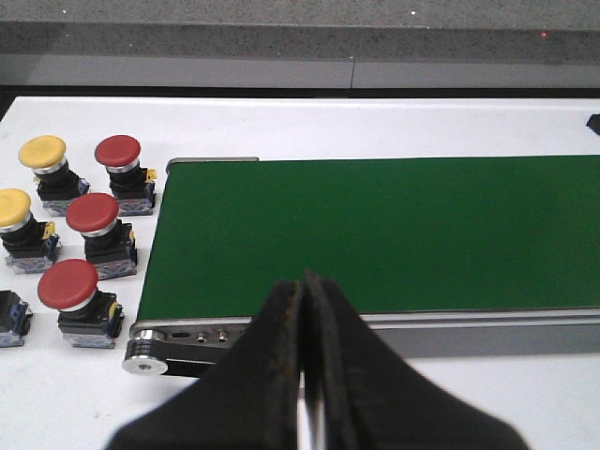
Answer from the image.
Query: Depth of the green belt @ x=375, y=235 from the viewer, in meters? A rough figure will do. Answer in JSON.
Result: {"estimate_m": 0.35}
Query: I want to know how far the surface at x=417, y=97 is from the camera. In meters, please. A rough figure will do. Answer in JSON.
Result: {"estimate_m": 0.58}
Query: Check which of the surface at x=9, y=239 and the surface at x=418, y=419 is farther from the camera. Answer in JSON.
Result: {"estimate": "surface at x=9, y=239"}
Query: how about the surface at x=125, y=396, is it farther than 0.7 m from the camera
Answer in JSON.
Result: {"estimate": false}
